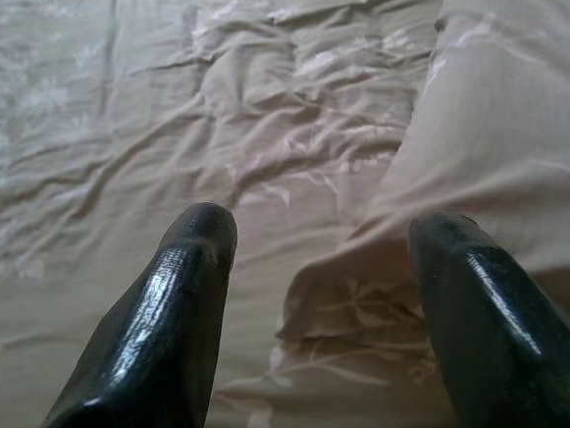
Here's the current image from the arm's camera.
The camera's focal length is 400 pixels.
### Depth estimate for the spot at (49, 171), please.
Approximately 50.8 centimetres.

### camera distance: the spot at (130, 51) less than the spot at (217, 334)? Reply YES or NO.
NO.

### How far from the camera would you say the spot at (419, 197) is?
Approximately 31.7 centimetres.

### At what distance from the camera does the spot at (301, 112) appear?
Approximately 52.5 centimetres.

